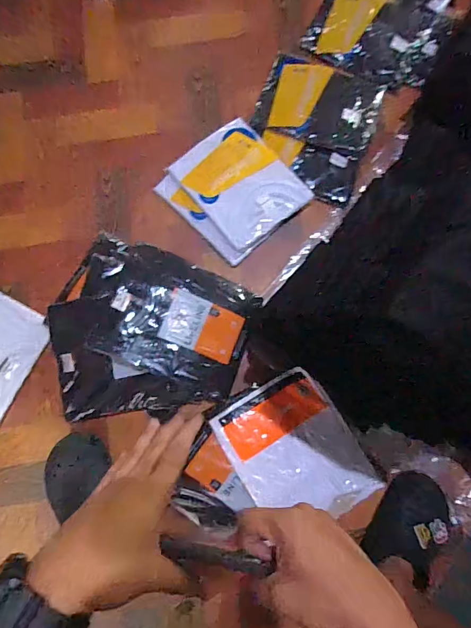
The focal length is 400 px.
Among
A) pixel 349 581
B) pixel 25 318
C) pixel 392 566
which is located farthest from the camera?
pixel 25 318

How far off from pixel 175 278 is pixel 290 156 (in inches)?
13.82

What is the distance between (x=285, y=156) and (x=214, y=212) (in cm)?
18.7

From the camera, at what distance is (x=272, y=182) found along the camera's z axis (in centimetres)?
77.6

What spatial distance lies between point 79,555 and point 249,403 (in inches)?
18.89

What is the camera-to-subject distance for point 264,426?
707 mm

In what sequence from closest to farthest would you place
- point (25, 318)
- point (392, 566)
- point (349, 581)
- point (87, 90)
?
point (349, 581)
point (392, 566)
point (25, 318)
point (87, 90)

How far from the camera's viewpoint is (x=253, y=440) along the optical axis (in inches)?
27.53

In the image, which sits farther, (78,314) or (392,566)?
(78,314)

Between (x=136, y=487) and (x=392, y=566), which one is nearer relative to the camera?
(x=136, y=487)

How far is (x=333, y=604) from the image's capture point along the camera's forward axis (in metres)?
0.277

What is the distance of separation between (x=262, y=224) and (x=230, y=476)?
47.5cm

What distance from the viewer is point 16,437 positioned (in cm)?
73.1

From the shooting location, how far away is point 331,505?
697 mm

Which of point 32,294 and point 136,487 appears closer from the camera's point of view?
point 136,487

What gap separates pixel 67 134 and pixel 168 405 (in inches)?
23.93

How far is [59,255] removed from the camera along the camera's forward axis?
0.796 meters

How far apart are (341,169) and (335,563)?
723mm

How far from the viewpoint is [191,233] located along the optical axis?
793 mm

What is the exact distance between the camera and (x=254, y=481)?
2.225 ft

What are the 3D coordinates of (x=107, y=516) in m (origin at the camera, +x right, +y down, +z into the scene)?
(-0.091, 0.144, 0.282)

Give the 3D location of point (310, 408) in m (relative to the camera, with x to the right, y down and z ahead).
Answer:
(0.137, 0.171, 0.721)

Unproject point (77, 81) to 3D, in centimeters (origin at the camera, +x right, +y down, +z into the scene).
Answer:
(-34.3, -50.4, 85.8)
